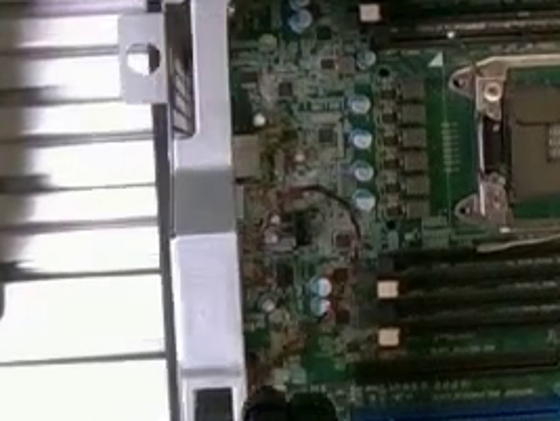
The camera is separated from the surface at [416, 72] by 36.2 cm.
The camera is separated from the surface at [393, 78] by 36.1 cm.
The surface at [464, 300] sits 36.7 cm from the camera.
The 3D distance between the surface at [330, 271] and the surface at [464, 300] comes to 6.0 cm.
